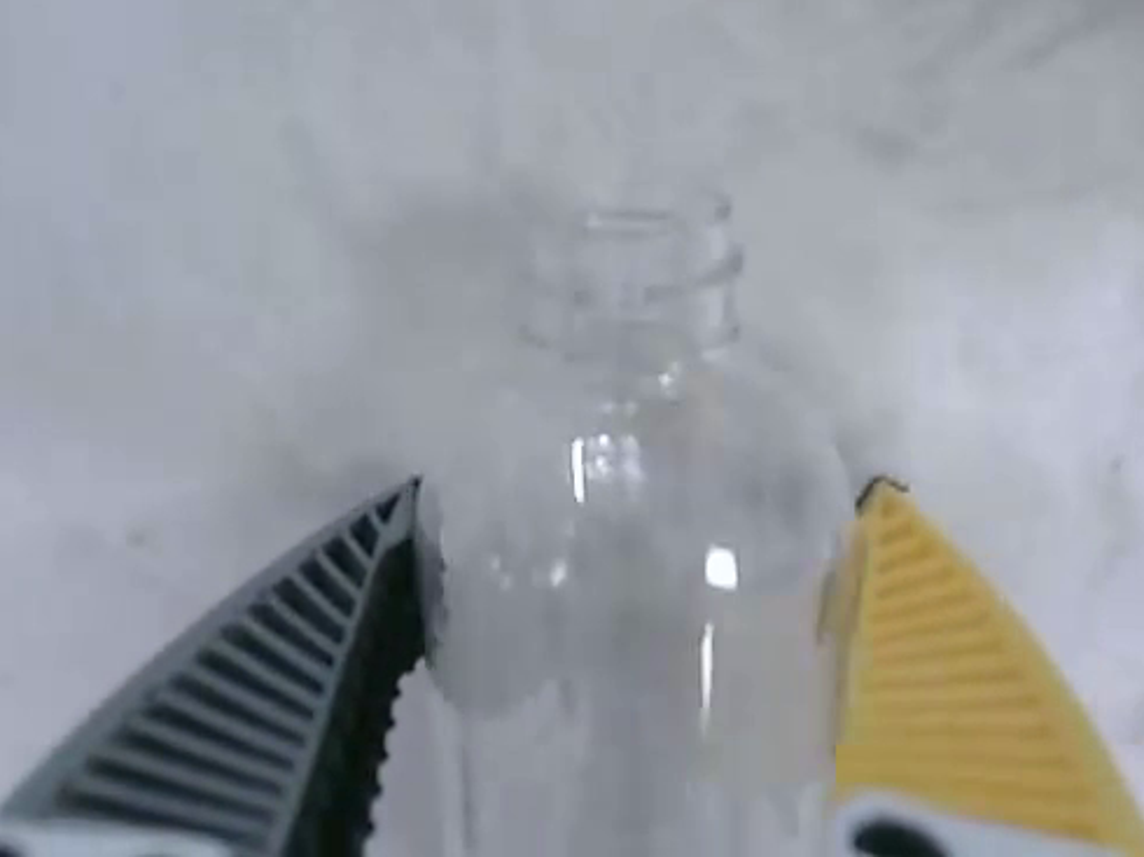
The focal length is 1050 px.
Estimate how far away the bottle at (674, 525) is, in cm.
11.3
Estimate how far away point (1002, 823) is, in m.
0.08
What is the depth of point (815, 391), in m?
0.13
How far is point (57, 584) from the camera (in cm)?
13.8
